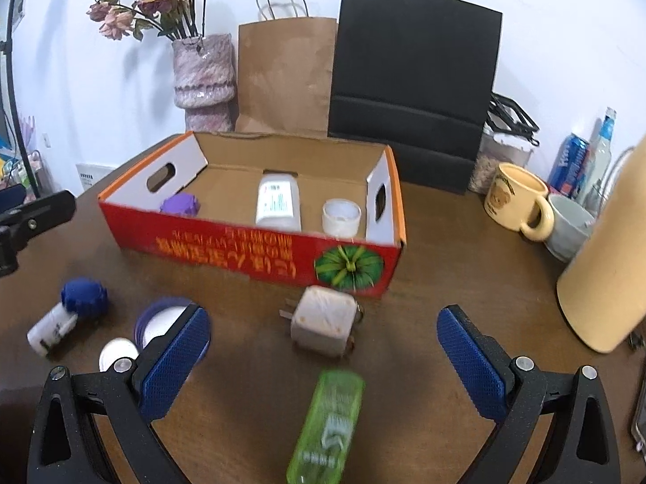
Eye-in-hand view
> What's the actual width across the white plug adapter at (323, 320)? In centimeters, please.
4.5cm
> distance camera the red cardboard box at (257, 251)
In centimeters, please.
23.1cm
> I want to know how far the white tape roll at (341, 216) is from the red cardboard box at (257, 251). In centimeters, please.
12.6cm
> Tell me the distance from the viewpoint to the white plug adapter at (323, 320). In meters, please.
0.192m
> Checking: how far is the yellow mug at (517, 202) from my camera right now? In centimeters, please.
33.3cm
